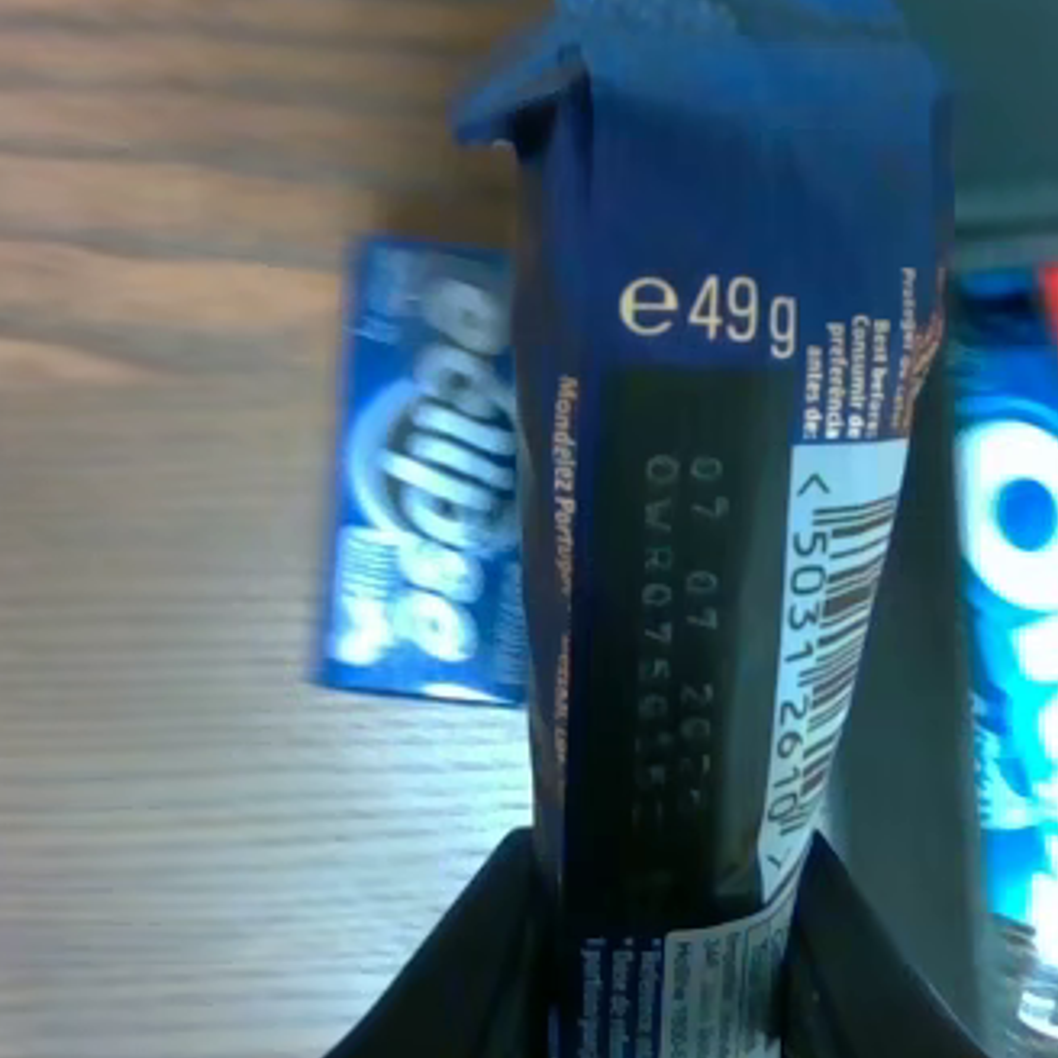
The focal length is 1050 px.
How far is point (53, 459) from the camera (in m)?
0.190
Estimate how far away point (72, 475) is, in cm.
19.1
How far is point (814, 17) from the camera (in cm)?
6.6
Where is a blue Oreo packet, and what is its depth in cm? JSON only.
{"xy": [427, 566], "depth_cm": 17.4}
